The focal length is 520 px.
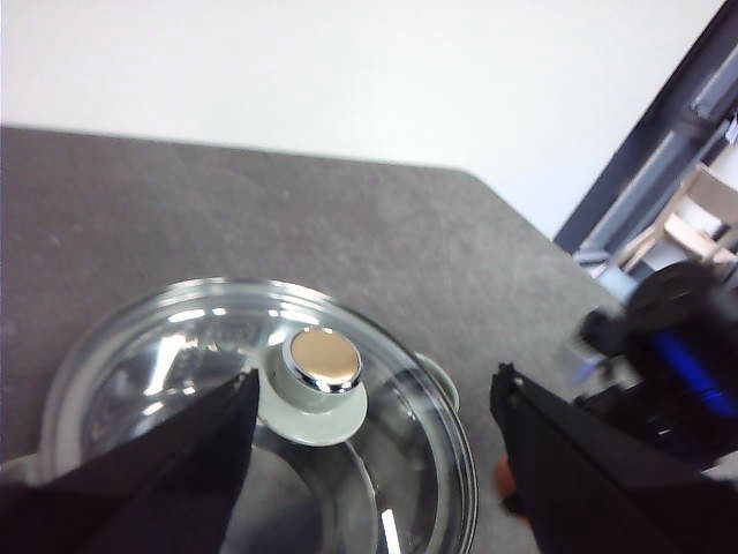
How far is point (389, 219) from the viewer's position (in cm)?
85.6

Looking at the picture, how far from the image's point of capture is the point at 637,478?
0.079m

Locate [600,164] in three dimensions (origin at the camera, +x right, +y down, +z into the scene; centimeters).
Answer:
(63.3, -32.3, 149.8)

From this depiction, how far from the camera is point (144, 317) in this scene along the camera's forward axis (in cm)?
32.5

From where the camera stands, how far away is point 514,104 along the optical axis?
1139 millimetres

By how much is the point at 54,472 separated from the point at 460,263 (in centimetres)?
67.1

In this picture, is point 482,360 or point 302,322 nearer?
point 302,322

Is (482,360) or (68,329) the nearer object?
(68,329)

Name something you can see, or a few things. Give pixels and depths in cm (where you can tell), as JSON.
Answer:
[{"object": "knob", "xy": [323, 360], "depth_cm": 27.5}, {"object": "lid", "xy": [205, 358], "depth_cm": 36.0}, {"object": "wooden chair", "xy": [692, 239]}]

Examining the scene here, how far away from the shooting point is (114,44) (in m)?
0.647

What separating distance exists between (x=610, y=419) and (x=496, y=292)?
507 millimetres

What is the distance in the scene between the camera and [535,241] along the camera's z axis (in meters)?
1.032

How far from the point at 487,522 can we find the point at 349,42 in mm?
703

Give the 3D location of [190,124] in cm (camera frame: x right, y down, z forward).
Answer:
(-27.6, -22.7, 77.5)

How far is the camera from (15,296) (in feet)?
1.510

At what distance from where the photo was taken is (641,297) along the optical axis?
1.014 ft

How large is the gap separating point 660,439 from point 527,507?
0.215 m
